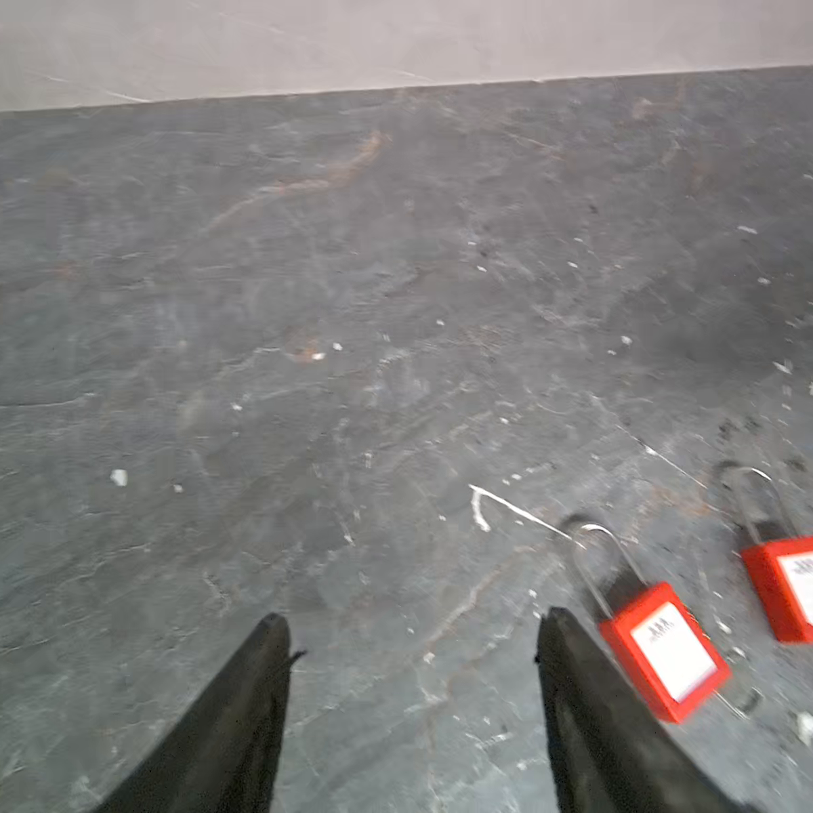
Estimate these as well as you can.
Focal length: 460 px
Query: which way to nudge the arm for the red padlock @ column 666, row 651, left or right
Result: Right, no doubt.
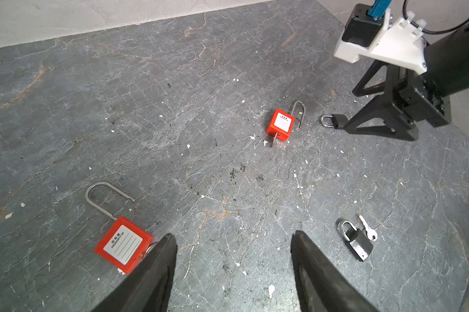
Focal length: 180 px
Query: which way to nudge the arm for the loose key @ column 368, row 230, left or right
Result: Right, no doubt.
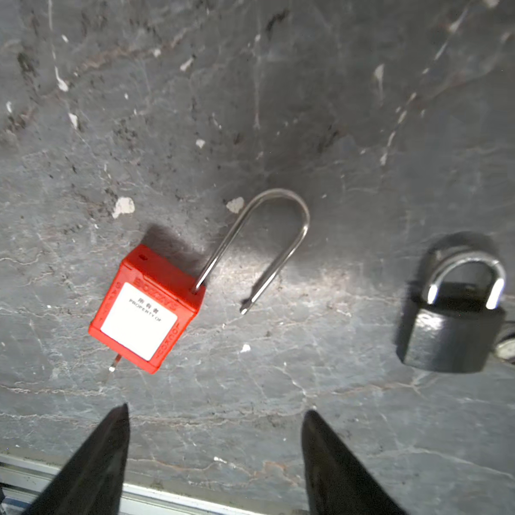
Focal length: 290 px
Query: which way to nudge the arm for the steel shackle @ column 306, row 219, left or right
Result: Right, no doubt.
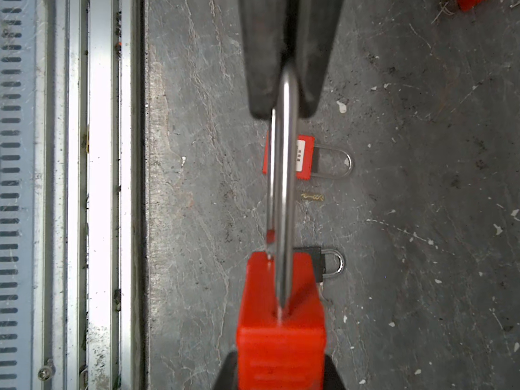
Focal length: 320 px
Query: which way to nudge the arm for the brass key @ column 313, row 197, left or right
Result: Right, no doubt.
